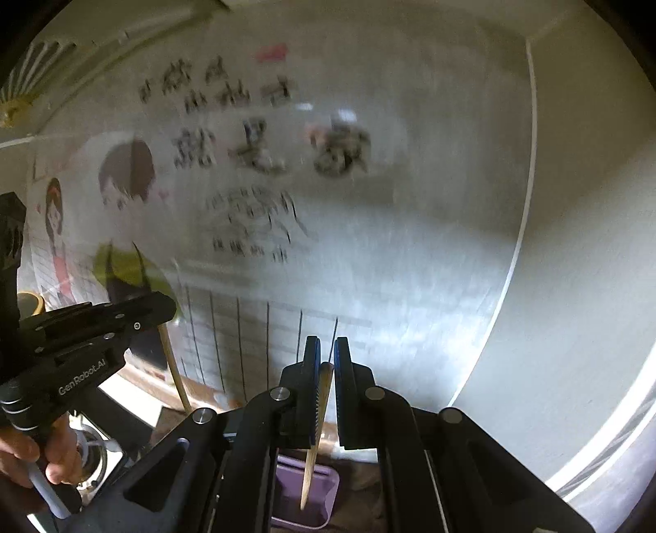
Question: I need the actual distance from the spot at pixel (363, 143) to the spot at pixel (293, 431), not the on-screen one. [inches]
Answer: 9.0

Question: What's the z-distance of the spot at pixel (280, 310) from the camera (inches)?
Answer: 11.4

Question: At what distance from the camera does the spot at pixel (363, 143) appear (inches)?
Answer: 8.3

